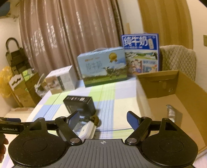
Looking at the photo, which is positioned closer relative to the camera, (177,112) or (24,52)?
(177,112)

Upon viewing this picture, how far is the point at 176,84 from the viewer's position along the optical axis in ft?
1.178

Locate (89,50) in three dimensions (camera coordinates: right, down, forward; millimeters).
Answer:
(-213, -618, 1427)

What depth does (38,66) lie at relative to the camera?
5.045 feet

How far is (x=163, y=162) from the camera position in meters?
0.033

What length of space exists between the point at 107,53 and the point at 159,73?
11.83 inches

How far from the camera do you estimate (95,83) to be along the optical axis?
609 millimetres

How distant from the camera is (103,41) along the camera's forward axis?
1.323 metres

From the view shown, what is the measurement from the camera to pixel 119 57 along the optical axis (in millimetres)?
529

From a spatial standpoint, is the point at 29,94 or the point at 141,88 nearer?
the point at 141,88

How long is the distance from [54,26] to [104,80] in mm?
1387

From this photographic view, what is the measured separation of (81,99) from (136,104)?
234 mm

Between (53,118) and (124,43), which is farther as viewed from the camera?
(124,43)

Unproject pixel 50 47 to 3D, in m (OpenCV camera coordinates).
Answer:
(-0.904, -0.726, 1.372)

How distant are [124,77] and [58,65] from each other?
54.01 inches

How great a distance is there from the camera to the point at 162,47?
1.729 ft

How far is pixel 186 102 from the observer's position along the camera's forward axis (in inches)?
11.47

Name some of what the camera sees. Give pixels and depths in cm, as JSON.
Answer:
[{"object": "silver foil pouch", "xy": [171, 113], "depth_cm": 24.7}, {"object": "white charger", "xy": [87, 130], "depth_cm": 27.3}]
